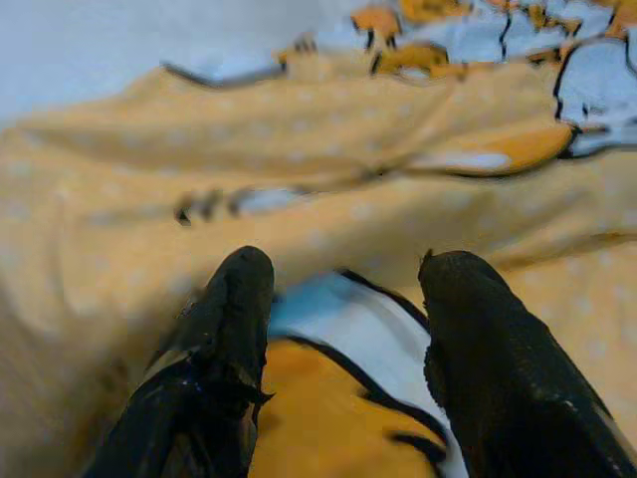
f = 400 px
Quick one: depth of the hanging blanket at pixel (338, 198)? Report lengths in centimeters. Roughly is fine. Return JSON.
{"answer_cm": 21}
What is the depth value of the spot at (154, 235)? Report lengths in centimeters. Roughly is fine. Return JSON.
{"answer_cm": 22}
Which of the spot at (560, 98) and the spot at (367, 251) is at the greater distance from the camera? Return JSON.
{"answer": "spot at (560, 98)"}
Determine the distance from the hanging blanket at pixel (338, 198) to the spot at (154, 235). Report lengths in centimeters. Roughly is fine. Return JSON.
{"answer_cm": 10}
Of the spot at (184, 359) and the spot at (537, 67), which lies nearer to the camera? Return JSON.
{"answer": "spot at (184, 359)"}
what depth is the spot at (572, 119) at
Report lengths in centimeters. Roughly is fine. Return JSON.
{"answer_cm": 33}
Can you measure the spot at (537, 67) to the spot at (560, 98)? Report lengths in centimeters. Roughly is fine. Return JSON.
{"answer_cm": 5}
